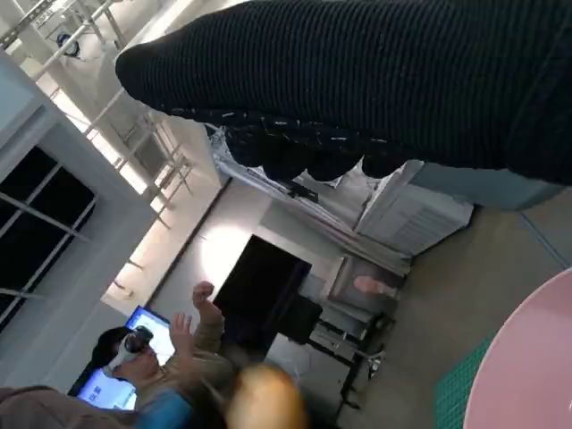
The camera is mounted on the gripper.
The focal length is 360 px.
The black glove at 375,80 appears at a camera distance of 2.7 inches.
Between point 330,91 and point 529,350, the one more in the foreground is point 330,91.
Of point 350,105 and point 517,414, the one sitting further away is point 517,414.
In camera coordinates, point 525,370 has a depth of 9.8 inches.
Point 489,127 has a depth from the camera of 2.5 inches.
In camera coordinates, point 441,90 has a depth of 2.5 inches.
